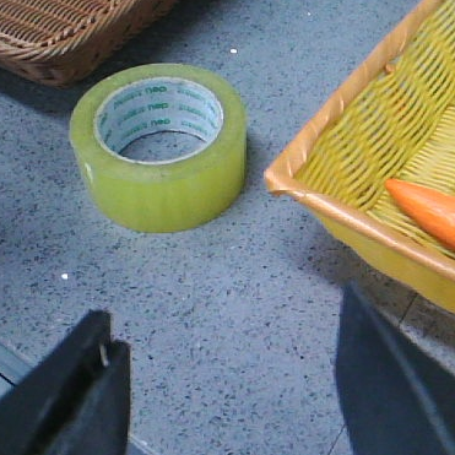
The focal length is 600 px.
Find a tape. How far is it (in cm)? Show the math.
Location: (164, 195)
Opposite edges: (74, 147), (244, 147)
Size in the image = 244 - 74 = 170 px
True size ≈ 10.4 cm
Distance = focal length * true size / size in the image = 600 * 10.4 / 170 = 36.7 cm
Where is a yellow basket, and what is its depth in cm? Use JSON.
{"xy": [418, 115], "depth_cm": 40.8}
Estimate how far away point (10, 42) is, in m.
0.41
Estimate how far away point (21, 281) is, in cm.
36.0
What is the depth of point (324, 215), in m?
0.29
